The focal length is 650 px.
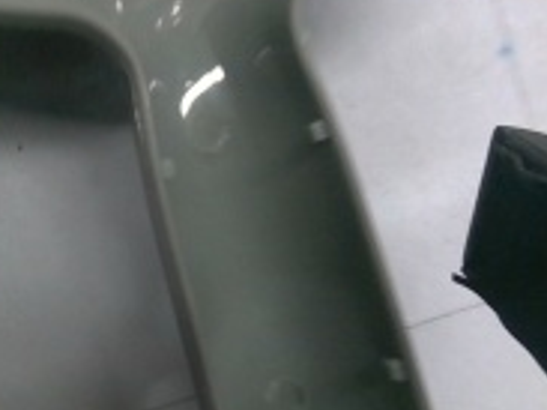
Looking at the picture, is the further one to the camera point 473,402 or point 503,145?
point 473,402

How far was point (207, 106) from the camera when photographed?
0.309ft

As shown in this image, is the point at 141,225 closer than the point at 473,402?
Yes

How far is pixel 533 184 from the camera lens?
0.09 metres

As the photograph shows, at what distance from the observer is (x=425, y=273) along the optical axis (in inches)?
5.23

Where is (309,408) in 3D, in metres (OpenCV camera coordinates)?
(0.005, 0.032, 0.103)

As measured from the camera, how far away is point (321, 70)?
12.9 cm

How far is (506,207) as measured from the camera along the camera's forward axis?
9.2 cm

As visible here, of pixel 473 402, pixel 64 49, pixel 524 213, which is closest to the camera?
pixel 524 213

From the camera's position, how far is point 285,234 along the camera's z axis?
0.10 meters

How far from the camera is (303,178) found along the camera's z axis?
0.10m

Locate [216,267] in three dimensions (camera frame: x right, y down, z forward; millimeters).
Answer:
(-9, 10, 101)

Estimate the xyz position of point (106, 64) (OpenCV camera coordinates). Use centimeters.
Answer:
(-3.0, -2.5, 11.5)

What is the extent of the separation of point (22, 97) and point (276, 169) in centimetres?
4.7

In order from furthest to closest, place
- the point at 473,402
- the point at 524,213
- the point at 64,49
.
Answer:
1. the point at 473,402
2. the point at 64,49
3. the point at 524,213

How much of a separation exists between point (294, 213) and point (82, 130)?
0.04 m

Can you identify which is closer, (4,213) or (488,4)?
(4,213)

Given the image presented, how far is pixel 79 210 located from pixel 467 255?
63 millimetres

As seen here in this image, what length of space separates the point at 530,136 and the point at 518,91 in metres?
0.06

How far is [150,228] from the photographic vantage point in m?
0.11

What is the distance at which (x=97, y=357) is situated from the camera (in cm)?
10.9

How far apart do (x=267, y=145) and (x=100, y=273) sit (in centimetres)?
3.9

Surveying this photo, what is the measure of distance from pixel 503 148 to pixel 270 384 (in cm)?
4.8
